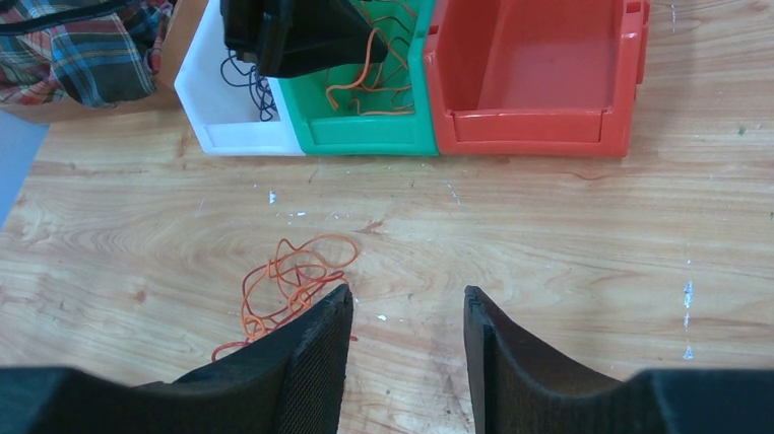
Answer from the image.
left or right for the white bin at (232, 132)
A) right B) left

B)

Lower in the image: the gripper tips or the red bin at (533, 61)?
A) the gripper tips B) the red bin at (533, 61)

A)

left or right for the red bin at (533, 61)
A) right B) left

A)

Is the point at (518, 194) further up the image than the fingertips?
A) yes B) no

A)

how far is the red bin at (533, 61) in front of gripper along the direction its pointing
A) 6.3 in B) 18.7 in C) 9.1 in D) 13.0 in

C)

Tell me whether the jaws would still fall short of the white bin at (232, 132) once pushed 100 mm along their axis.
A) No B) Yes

B)

